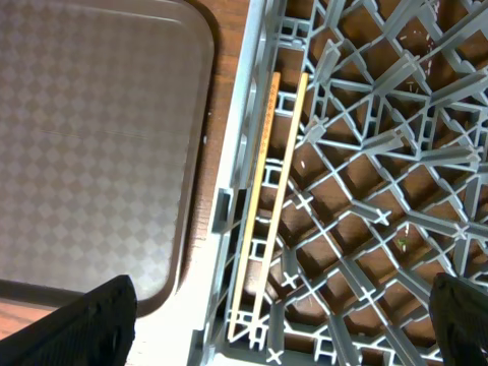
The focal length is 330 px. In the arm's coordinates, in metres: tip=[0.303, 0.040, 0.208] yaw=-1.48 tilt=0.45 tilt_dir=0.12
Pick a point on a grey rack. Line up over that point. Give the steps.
Grey rack: at (431, 153)
Going straight down, the gripper lands at: (278, 226)
Offset right in the image ≈ 0.127 m
Offset up in the image ≈ 0.064 m
Image right, in the arm's axes = (cos(yaw), sin(yaw)) = (cos(-1.48), sin(-1.48)) = (0.091, -0.996)
Image up, in the arm's axes = (-sin(yaw), cos(yaw)) = (0.996, 0.091)
Move = offset right × image right + offset up × image up = 0.127 × (0.091, -0.996) + 0.064 × (0.996, 0.091) = (0.075, -0.121) m
Goal = tip + move = (0.303, 0.040) + (0.075, -0.121) = (0.378, -0.081) m
Distance to move = √(0.075² + (-0.121)²) = 0.142 m
Already lined up (within 0.02 m)? 0.142 ≥ 0.02, so no
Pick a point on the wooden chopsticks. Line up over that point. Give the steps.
Wooden chopsticks: at (280, 193)
Going straight down, the gripper lands at: (278, 226)
Offset right in the image ≈ 0.002 m
Offset up in the image ≈ 0.028 m
Image right, in the arm's axes = (cos(yaw), sin(yaw)) = (cos(-1.48), sin(-1.48)) = (0.091, -0.996)
Image up, in the arm's axes = (-sin(yaw), cos(yaw)) = (0.996, 0.091)
Move = offset right × image right + offset up × image up = 0.002 × (0.091, -0.996) + 0.028 × (0.996, 0.091) = (0.028, 0.001) m
Goal = tip + move = (0.303, 0.040) + (0.028, 0.001) = (0.331, 0.041) m
Distance to move = √(0.028² + 0.001²) = 0.028 m
Already lined up (within 0.02 m)? 0.028 ≥ 0.02, so no
